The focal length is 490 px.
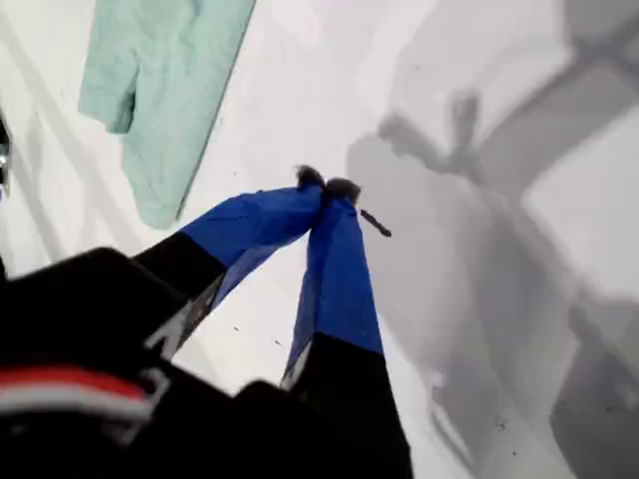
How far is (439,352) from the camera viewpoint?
0.201m

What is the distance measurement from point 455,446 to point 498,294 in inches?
2.78

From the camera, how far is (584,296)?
157 mm

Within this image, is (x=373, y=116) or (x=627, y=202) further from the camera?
(x=373, y=116)

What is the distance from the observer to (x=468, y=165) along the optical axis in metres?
0.177

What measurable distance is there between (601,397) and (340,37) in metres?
0.166

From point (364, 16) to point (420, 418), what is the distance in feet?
0.558

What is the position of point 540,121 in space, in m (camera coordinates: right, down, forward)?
(0.071, -0.038, 0.157)

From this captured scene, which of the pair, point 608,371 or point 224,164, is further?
point 224,164

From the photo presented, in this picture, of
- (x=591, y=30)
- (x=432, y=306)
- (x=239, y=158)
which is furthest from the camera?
(x=239, y=158)

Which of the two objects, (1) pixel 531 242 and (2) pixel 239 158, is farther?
(2) pixel 239 158

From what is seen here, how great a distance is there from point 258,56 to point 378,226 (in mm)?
111

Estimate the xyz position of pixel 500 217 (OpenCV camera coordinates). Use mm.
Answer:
(64, -8, 172)

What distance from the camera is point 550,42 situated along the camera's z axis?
0.494ft

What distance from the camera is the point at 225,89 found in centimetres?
27.5

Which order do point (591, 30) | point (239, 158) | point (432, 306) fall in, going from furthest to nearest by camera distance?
point (239, 158) > point (432, 306) > point (591, 30)

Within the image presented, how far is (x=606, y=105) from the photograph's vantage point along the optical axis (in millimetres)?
143

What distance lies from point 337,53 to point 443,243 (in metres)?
0.093

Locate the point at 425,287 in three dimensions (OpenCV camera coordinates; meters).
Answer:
(0.045, 0.020, 0.200)

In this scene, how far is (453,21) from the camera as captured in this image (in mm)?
170

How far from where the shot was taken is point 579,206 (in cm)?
15.4

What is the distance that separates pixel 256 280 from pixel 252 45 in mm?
127

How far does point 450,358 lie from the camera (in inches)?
7.78
